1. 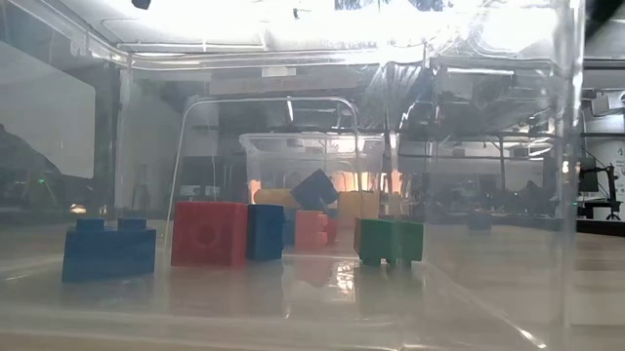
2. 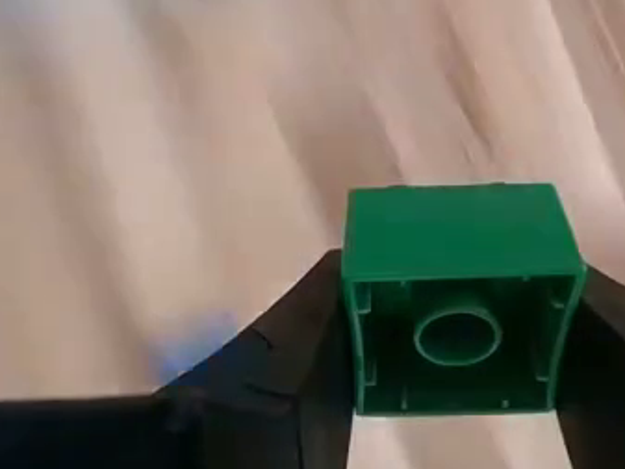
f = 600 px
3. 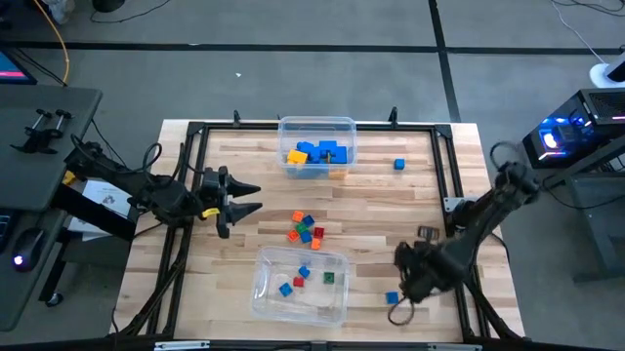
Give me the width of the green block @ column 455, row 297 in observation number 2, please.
0.032 metres.

